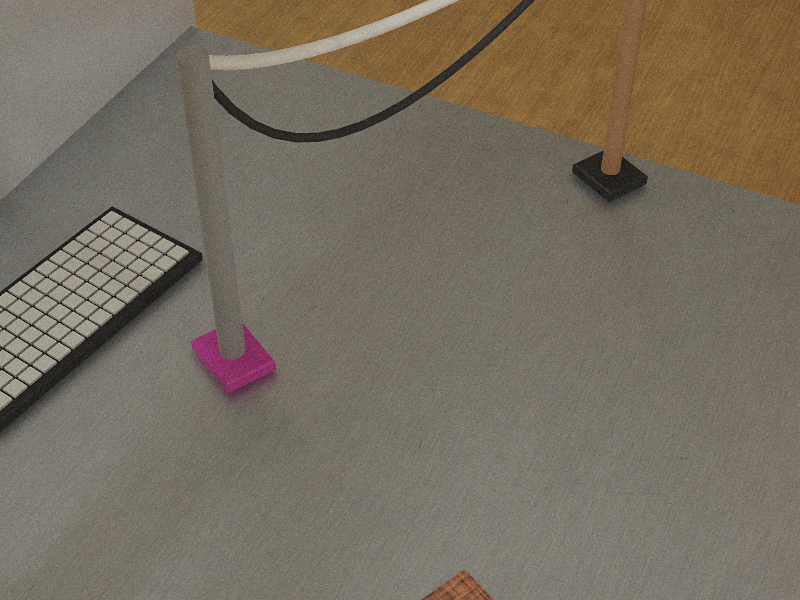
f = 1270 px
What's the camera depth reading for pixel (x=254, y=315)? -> Estimated at 4.2 ft.
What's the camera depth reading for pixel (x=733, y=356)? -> Estimated at 4.1 ft.
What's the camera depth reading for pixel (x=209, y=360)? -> Estimated at 4.0 ft.
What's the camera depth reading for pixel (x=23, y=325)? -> Estimated at 4.1 ft.
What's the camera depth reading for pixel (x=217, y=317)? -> Estimated at 3.9 ft.
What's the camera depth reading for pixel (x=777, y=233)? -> Estimated at 4.5 ft.
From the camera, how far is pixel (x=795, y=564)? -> It's roughly 3.6 ft from the lens.
